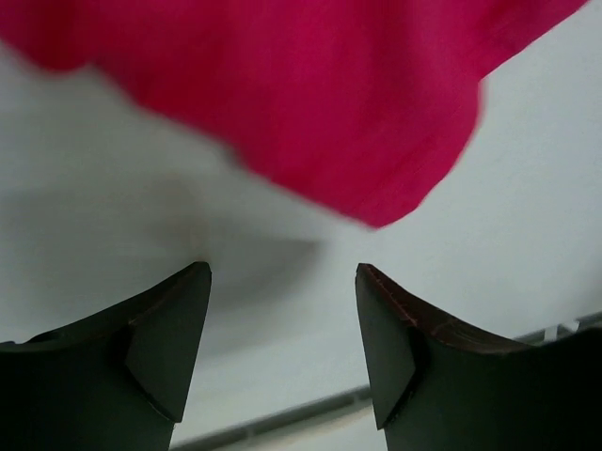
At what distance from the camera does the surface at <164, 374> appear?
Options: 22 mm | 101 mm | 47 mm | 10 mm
101 mm
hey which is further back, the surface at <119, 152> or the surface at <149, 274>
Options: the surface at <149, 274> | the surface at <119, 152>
the surface at <149, 274>
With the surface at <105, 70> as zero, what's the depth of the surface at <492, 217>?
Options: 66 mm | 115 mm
115 mm
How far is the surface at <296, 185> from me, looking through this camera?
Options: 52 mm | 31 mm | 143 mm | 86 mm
143 mm
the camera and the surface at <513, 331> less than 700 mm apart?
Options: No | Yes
Yes
